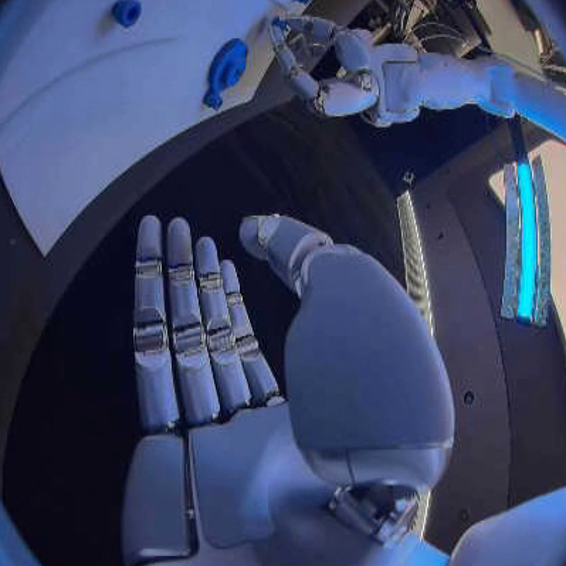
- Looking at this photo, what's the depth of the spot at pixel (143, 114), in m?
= 0.123
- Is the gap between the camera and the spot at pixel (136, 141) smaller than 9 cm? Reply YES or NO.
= NO
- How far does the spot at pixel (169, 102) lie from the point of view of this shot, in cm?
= 14.4
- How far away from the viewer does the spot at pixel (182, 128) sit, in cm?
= 19.8
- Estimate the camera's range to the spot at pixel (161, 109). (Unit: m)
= 0.141
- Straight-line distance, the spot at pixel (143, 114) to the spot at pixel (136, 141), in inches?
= 1.0
